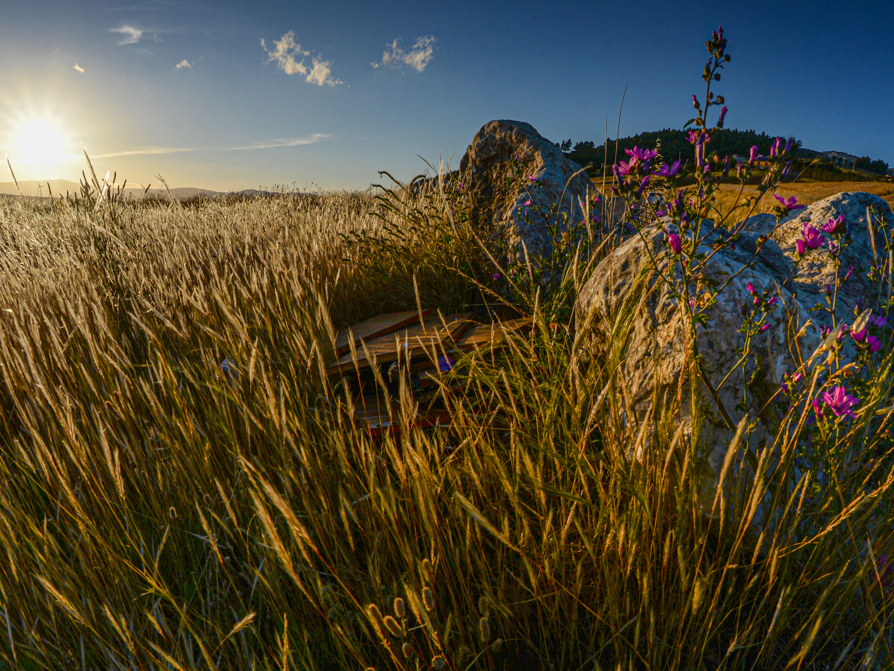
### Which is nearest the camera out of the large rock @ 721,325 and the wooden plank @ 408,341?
It looks like the large rock is nearer.

